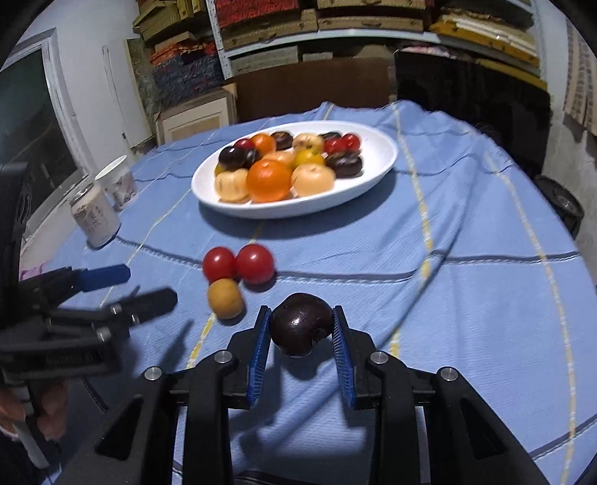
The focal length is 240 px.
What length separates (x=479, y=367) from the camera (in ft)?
0.325

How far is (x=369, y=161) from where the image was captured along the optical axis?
27.9 centimetres

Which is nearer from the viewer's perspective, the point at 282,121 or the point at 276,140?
the point at 276,140

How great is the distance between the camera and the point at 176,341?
15.2 centimetres

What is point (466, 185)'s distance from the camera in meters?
0.196

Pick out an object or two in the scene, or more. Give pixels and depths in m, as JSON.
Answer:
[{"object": "blue tablecloth", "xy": [474, 299], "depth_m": 0.133}]

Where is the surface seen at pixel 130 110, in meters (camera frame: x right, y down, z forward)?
(-1.107, -0.887, 1.085)

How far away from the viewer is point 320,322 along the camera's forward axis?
10.4 cm

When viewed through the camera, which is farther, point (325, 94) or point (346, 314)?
point (325, 94)

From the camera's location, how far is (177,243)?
238mm

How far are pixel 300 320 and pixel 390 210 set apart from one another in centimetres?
16.2

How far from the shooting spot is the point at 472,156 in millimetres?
232

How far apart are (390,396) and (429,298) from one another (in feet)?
0.368

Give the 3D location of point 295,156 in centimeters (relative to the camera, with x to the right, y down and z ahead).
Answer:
(-0.4, -9.5, 25.2)

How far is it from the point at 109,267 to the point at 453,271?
0.295m

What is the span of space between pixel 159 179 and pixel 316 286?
0.408 metres

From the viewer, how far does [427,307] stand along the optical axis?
14.0 centimetres

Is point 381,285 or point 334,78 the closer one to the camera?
point 381,285
